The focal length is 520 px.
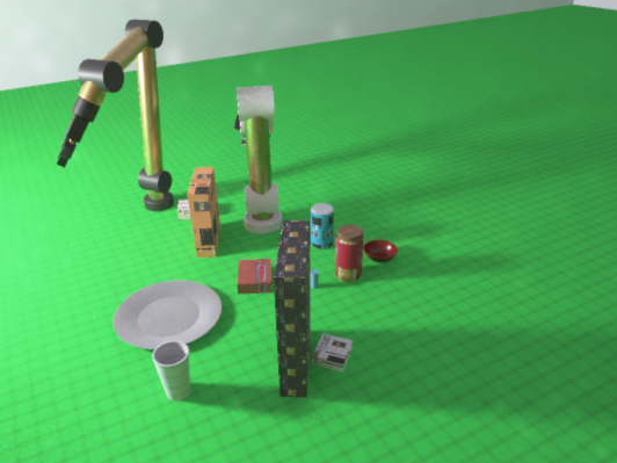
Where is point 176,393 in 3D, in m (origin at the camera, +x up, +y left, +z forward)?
(-0.328, 0.267, 1.023)

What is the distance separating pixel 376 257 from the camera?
1426 mm

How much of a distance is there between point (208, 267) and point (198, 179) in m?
0.251

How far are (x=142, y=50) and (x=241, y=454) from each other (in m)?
1.130

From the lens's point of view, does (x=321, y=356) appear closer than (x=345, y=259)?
Yes

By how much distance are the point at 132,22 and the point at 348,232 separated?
0.891 meters

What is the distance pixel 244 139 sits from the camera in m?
1.814

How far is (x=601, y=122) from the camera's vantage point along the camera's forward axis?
2.392m

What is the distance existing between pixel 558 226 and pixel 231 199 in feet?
3.428

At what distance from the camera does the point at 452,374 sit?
110.3 centimetres

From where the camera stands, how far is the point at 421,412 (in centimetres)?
101.6

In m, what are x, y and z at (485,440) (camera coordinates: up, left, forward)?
(-0.386, -0.325, 0.963)

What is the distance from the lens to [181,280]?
1.363 metres

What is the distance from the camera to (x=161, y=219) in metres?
1.680

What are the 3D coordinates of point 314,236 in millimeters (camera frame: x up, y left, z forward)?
(-14, -16, 1501)

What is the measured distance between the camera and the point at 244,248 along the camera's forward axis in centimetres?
152.6

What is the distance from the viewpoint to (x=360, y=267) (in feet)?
4.491

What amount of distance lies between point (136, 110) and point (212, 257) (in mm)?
1496

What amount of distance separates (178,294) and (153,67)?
71.1 centimetres
